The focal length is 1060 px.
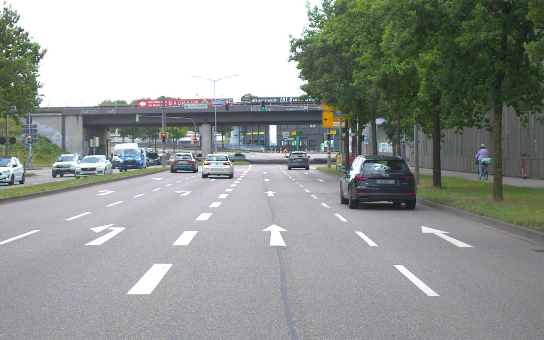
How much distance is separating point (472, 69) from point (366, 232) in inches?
415

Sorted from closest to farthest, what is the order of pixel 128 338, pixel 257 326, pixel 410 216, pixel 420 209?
pixel 128 338
pixel 257 326
pixel 410 216
pixel 420 209

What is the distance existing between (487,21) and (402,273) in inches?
553

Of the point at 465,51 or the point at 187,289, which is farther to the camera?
the point at 465,51

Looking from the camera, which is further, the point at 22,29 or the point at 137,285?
the point at 22,29

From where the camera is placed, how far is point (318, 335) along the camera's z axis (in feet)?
29.0

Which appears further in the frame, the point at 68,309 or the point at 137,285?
the point at 137,285

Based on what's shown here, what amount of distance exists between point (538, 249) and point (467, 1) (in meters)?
11.4

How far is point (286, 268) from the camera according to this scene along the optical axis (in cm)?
1376

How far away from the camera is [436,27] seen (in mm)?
29442

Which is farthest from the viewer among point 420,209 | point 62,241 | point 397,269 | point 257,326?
point 420,209

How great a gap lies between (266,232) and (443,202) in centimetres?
1111

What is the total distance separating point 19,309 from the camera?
10069 millimetres

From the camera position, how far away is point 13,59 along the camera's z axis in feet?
223

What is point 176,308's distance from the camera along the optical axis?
1031 centimetres

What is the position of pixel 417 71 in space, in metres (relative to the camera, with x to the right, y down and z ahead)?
(4.79, -3.24, 35.16)

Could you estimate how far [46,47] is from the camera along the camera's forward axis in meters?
77.6

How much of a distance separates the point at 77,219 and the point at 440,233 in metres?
7.97

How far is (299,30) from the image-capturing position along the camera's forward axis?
193ft

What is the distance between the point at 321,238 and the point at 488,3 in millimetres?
10453

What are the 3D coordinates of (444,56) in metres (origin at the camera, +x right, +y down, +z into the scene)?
(5.09, -3.34, 31.39)

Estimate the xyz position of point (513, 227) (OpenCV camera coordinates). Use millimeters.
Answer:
(4788, 1141, 21106)

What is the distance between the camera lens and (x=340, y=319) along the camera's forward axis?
9788 millimetres
